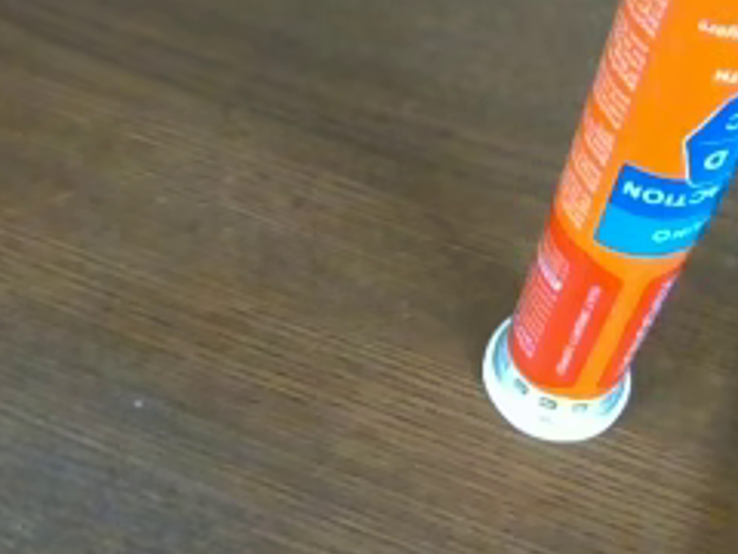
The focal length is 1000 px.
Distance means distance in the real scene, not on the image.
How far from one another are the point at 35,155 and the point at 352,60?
9.4 centimetres

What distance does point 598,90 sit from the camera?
0.162 meters

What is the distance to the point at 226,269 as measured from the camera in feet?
0.826

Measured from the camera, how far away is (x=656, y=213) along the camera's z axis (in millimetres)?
168

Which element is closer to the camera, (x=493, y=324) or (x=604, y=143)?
(x=604, y=143)

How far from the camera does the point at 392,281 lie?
0.253 meters

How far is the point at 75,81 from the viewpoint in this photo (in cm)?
28.6

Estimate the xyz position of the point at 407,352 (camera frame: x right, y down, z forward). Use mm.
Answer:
(9, 18, 241)

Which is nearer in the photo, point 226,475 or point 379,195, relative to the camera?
point 226,475

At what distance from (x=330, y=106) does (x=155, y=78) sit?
5.1 cm

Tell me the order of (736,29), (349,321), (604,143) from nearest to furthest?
(736,29) < (604,143) < (349,321)

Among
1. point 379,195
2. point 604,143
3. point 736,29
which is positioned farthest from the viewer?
point 379,195

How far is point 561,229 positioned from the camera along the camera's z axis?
0.608ft

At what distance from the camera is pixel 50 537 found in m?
0.210

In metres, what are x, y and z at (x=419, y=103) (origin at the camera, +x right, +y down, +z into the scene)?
(0.015, -0.050, 0.289)

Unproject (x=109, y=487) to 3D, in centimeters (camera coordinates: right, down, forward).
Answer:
(-5.5, 4.5, 21.7)

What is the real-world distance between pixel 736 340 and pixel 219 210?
0.136 meters

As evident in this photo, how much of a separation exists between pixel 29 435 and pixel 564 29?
199 millimetres

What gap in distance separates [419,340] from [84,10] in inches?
5.88

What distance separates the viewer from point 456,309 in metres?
0.249

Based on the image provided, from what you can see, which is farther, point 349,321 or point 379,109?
point 379,109

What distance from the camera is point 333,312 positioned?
0.246 m

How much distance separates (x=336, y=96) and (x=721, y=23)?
16.6cm
